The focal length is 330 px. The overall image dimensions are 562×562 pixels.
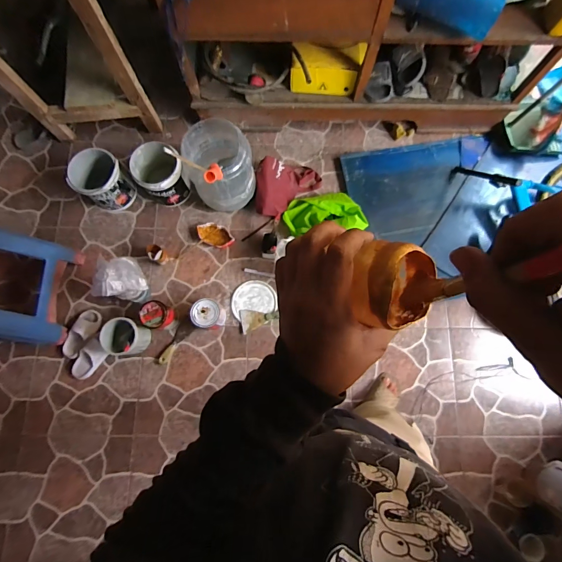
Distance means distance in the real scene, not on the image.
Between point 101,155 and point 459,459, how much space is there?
6.089 ft

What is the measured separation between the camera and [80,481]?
48.93 inches

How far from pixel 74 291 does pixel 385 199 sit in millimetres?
1408

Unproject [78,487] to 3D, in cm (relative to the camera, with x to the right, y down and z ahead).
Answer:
(-74.9, 76.3, 124.2)

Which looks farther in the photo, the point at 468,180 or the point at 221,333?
the point at 468,180

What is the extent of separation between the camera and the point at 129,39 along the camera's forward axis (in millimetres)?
1535

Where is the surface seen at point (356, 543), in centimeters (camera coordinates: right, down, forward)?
(5.0, 17.1, 21.4)

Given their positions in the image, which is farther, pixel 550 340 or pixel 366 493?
pixel 366 493

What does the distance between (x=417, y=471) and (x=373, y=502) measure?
84 millimetres

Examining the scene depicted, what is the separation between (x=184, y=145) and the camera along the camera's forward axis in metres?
1.213

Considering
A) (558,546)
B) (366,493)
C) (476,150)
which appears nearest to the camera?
(366,493)

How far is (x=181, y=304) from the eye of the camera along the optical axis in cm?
134.3

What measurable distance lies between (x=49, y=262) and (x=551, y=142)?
2.137 m

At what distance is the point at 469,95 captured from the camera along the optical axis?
137.6cm

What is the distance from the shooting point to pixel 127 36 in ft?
5.002

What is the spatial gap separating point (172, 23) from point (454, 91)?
1.131 m

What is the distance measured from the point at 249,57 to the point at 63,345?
4.638 ft

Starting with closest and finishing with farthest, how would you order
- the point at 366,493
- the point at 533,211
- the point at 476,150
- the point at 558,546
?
the point at 533,211 → the point at 366,493 → the point at 558,546 → the point at 476,150

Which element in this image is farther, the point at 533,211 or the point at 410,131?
the point at 410,131

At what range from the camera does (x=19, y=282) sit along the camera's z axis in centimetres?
144.6

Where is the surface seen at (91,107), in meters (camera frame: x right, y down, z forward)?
(-0.765, -0.706, 1.327)

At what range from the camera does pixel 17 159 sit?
1561mm

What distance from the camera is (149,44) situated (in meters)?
1.607
